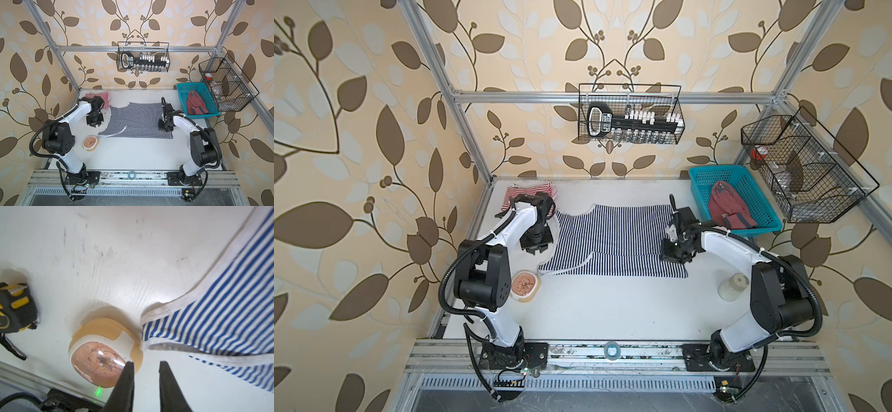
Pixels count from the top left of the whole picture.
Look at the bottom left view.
The yellow-black tape measure near (6,309) sits 19.7 centimetres from the gripper's fingertips.
With respect to the gripper tips, the lateral displacement of the small peach clock near (102,360) is 6.0 centimetres left.
Along where the gripper points, the separation between its tips and the small peach clock near (102,360) is 6.0 centimetres.
